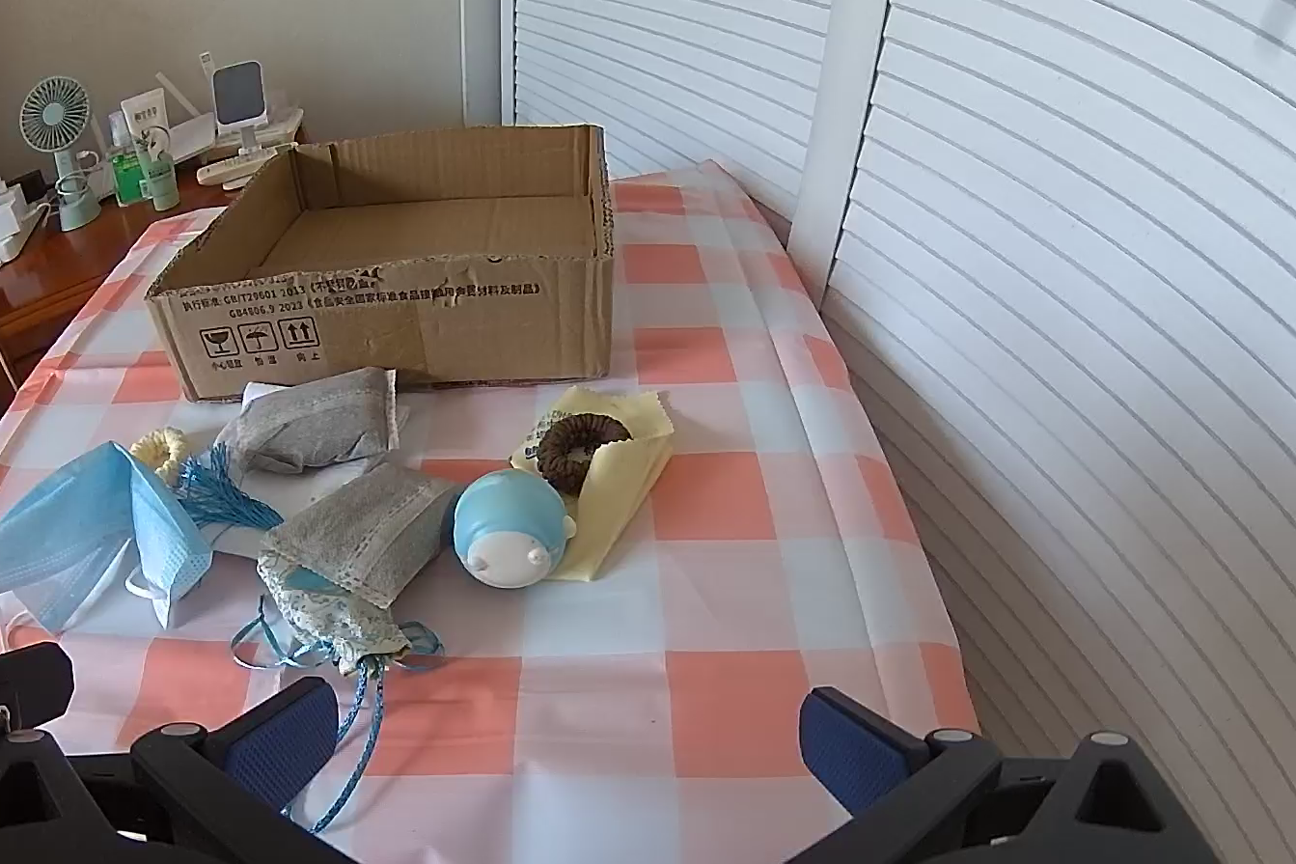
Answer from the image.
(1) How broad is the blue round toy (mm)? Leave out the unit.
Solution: 46
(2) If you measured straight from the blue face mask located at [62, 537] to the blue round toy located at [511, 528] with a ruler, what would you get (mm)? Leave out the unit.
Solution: 215
